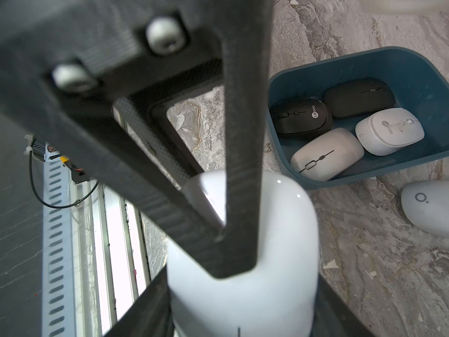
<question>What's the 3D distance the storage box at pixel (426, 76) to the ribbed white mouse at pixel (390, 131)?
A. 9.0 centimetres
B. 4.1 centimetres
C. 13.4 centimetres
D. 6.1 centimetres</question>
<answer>A</answer>
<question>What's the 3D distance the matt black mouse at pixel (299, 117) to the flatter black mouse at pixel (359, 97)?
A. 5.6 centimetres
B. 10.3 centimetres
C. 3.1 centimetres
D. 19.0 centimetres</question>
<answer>B</answer>
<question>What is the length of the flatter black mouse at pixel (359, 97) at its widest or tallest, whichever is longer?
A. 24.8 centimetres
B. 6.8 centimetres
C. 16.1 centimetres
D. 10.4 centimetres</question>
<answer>D</answer>
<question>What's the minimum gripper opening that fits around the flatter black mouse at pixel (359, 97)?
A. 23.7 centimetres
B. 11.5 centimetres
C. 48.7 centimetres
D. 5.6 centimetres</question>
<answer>D</answer>
